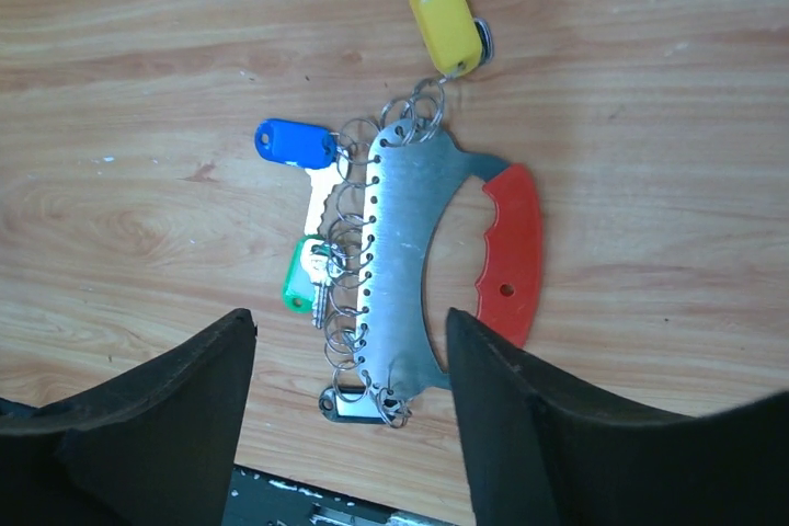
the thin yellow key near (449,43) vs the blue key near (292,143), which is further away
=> It's the blue key.
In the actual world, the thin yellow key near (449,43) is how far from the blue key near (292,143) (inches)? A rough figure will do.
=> It's about 4 in.
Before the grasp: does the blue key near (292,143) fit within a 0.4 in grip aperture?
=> no
